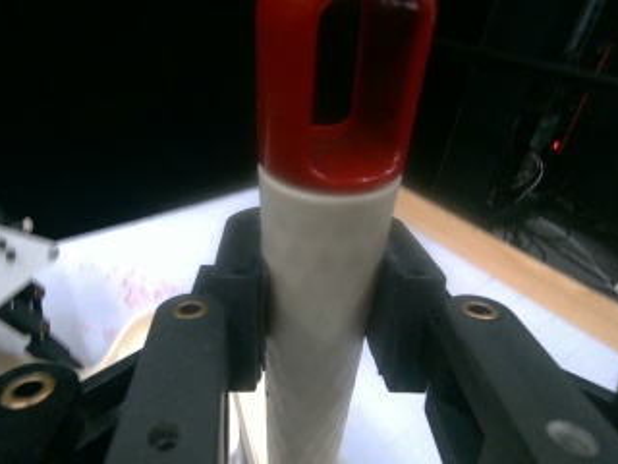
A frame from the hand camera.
Q: Give me the depth of the spot at (570, 93). Use a full sentence.
A: From the viewpoint of this photo, the spot at (570, 93) is 1699 millimeters away.
Q: how far away is the spot at (224, 252) from the camera in this shot
Use a full sentence.
A: Seen from the camera, the spot at (224, 252) lies at a depth of 85 millimeters.
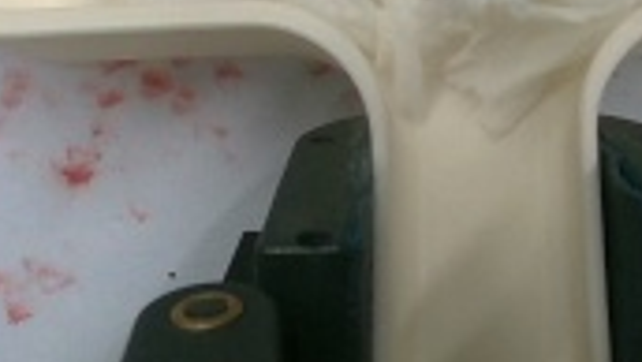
Q: Give me the depth of the spot at (531, 229). Use a full sentence.
A: From the viewpoint of this photo, the spot at (531, 229) is 95 millimeters away.
Q: how far away is the spot at (296, 39) from the camera in this shot
Use a full sentence.
A: Seen from the camera, the spot at (296, 39) lies at a depth of 97 millimeters.
